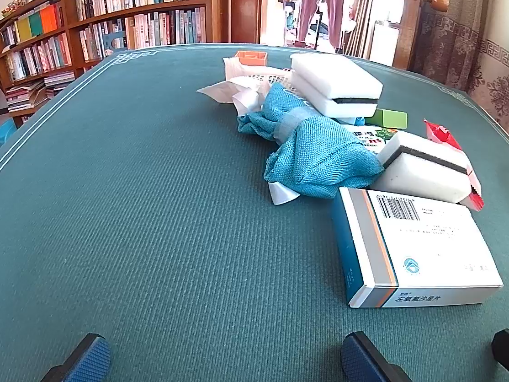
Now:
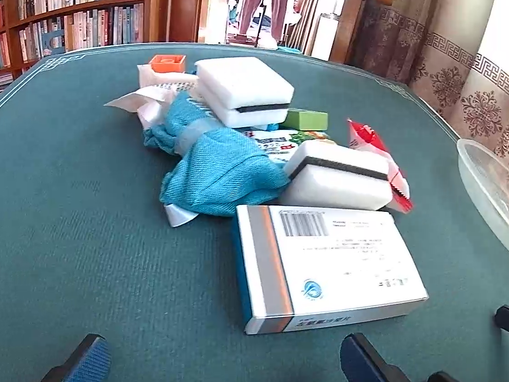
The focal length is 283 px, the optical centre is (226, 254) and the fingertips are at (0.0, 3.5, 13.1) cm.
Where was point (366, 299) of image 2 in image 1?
[455, 279]
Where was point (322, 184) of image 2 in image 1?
[414, 172]
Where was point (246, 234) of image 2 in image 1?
[350, 212]
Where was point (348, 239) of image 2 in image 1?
[436, 225]
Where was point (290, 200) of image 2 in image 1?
[384, 187]
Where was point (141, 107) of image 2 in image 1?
[236, 95]
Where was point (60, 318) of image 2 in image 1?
[144, 291]
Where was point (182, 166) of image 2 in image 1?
[287, 147]
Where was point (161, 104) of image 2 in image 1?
[257, 92]
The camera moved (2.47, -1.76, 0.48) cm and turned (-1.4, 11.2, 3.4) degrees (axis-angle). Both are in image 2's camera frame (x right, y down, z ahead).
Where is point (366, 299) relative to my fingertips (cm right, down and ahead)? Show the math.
Same point in image 1: (455, 279)
Lens distortion: noticeable, but triangulation still works here
Corrected for the turn = (455, 279) rotated by (1.4, -11.2, -3.4) degrees = (376, 259)
Shift in y = 259 - 299 = -40 px
Pixels from centre = 259 - 254 = 5 px
Depth = (focal length * move down - pixels from centre * move ahead) / shift = (283 * (-1.76) - 5 * 0.48) / (-40) = (-498.08 - 2.4) / (-40) = -500.48 / (-40) = 12.5 cm
Right of the camera ~ 6.9 cm
Down from the camera ~ 2.2 cm
From the fingertips = (right, down, depth) - fingertips = (6.9, 2.2, 12.5) - (0.0, 3.5, 13.1) = (6.9, -1.3, -0.6) cm
If I closed now, would that point be between the fingertips? no
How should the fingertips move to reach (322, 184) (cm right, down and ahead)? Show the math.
Same point in image 1: (414, 172)
Lens distortion: too large to triangulate
Estimated depth ~ 13.6 cm
Right of the camera ~ 4.9 cm
Down from the camera ~ -3.6 cm
From the fingertips = (right, down, depth) - fingertips = (4.9, -3.6, 13.6) - (0.0, 3.5, 13.1) = (4.9, -7.1, 0.5) cm
If I closed now, would that point be between the fingertips? no
